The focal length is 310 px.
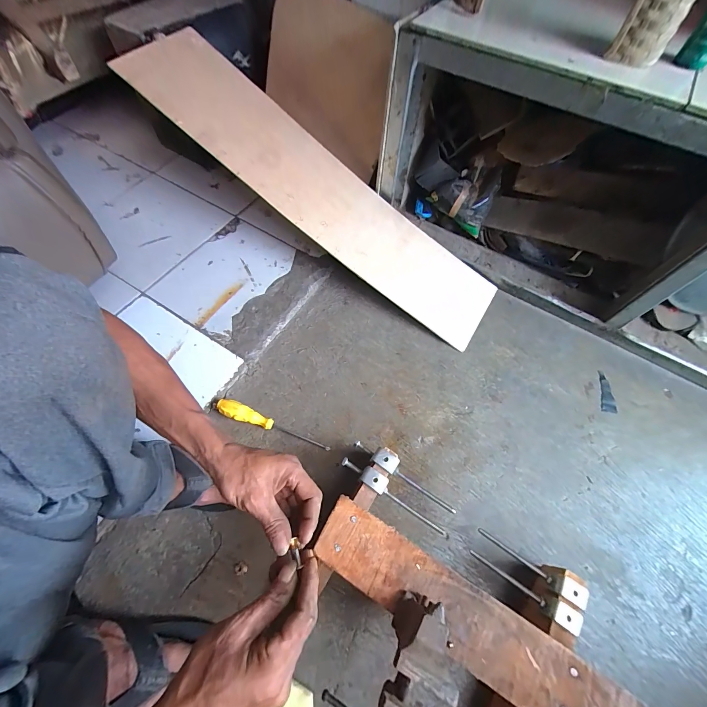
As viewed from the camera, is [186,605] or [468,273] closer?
[186,605]

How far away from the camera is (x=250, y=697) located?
0.233 m

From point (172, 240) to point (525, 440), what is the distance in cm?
89.1

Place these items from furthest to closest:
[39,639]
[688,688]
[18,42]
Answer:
[18,42]
[688,688]
[39,639]

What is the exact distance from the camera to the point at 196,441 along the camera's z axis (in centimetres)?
34.5

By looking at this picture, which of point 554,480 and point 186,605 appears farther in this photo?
point 554,480

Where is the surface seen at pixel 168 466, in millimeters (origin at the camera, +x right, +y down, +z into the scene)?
(-291, 177, 494)

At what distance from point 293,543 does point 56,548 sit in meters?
0.257

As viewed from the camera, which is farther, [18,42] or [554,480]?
[18,42]

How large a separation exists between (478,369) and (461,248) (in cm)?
32.5

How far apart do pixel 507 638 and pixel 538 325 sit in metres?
0.573

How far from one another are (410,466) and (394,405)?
0.116 m

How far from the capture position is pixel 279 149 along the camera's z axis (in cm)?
67.3

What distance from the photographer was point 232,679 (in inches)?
9.34

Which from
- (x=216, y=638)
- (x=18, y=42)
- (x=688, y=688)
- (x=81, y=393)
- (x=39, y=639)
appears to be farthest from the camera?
(x=18, y=42)

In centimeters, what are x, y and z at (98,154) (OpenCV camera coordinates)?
(-70.4, -54.8, 86.5)

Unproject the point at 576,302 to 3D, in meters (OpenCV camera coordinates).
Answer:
(0.502, -0.115, 0.705)

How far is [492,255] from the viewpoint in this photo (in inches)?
30.90

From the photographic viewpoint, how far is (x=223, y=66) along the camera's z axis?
67.0cm

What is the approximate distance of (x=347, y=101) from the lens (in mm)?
900

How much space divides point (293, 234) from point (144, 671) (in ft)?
2.651

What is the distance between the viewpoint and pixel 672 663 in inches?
17.83

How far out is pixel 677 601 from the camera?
0.488 m
